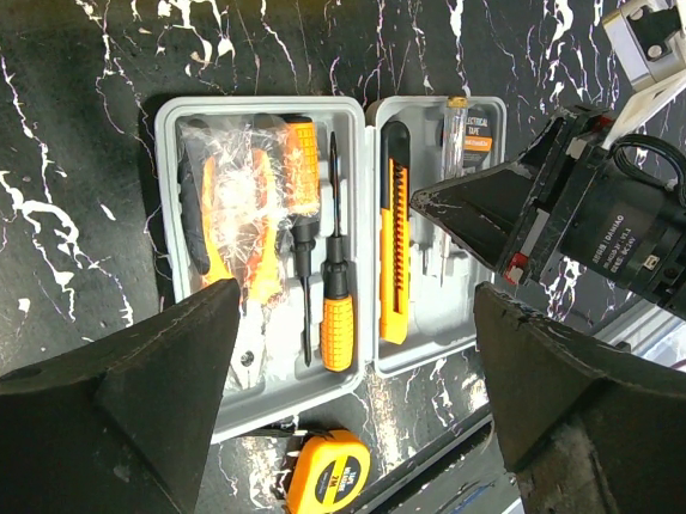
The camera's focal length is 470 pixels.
Scanning upward from the bottom edge of the image, which of the orange-and-black utility knife at (x=396, y=138) or the yellow tape measure at (x=332, y=465) do you hit last?
The orange-and-black utility knife.
If this picture were rotated 90 degrees clockwise, which of the orange-handled screwdriver at (x=338, y=329) or the yellow tape measure at (x=332, y=465) would be further left?
The yellow tape measure.
